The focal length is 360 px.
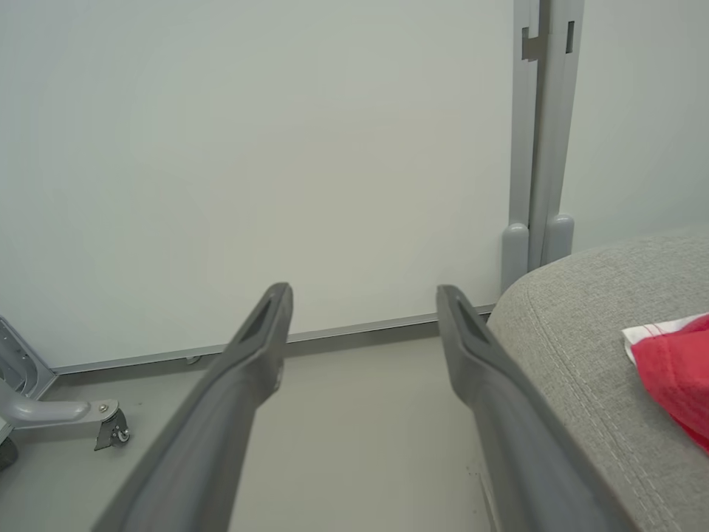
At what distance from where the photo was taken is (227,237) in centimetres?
56.4

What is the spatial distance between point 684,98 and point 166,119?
64.7 centimetres

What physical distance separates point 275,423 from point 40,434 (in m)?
0.500

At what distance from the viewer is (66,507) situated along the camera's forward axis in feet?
1.848

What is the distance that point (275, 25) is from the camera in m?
0.405

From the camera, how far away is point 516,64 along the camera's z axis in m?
0.417

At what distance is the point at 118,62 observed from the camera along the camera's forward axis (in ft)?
1.402

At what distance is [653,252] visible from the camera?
28.1 centimetres

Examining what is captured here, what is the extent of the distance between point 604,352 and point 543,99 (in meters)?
0.339

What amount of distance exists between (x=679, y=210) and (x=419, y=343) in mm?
452

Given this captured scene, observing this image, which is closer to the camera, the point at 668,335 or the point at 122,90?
the point at 668,335

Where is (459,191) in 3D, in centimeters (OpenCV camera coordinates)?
(14.8, -10.4, 50.8)

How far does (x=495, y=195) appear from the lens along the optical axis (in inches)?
20.02

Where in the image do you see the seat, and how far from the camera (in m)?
(588,310), 0.259 m

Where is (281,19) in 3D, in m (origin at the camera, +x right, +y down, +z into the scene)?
(-0.082, -0.279, 0.402)

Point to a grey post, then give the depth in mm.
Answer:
(542, 148), 469 mm

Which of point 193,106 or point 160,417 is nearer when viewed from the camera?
point 193,106

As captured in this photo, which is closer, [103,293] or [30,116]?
[30,116]

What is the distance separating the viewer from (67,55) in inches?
16.63
